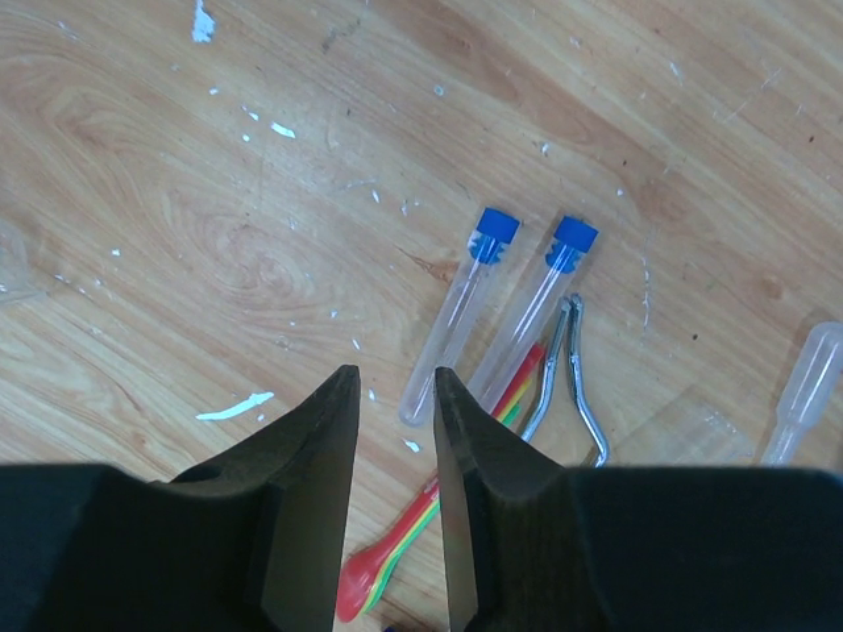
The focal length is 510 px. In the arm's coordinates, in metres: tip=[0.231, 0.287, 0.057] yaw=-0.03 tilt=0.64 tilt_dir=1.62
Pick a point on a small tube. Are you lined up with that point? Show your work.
Small tube: pixel (814, 375)
Going straight down, the gripper lands at: (407, 339)
Error right in the image ≈ 0.144 m
Error up in the image ≈ -0.010 m
Image right, in the arm's axes = (cos(yaw), sin(yaw)) = (cos(-0.03), sin(-0.03)) = (1.000, -0.030)
Image up, in the arm's axes = (-sin(yaw), cos(yaw)) = (0.030, 1.000)
Move = error right × image right + error up × image up = 0.144 × (1.000, -0.030) + (-0.010) × (0.030, 1.000) = (0.144, -0.014) m
New position = tip + move = (0.231, 0.287) + (0.144, -0.014) = (0.375, 0.273) m
Length of the move = √(0.144² + (-0.014)²) = 0.145 m
Lined up (within 0.02 m)? 0.145 ≥ 0.02, so no
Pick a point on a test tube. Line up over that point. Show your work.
Test tube: pixel (493, 236)
Going straight down, the gripper lands at: (407, 339)
Error right in the image ≈ 0.029 m
Error up in the image ≈ 0.039 m
Image right, in the arm's axes = (cos(yaw), sin(yaw)) = (cos(-0.03), sin(-0.03)) = (1.000, -0.030)
Image up, in the arm's axes = (-sin(yaw), cos(yaw)) = (0.030, 1.000)
Move = error right × image right + error up × image up = 0.029 × (1.000, -0.030) + 0.039 × (0.030, 1.000) = (0.030, 0.038) m
New position = tip + move = (0.231, 0.287) + (0.030, 0.038) = (0.261, 0.325) m
Length of the move = √(0.030² + 0.038²) = 0.048 m
Lined up before moving (within 0.02 m)? 0.048 ≥ 0.02, so no
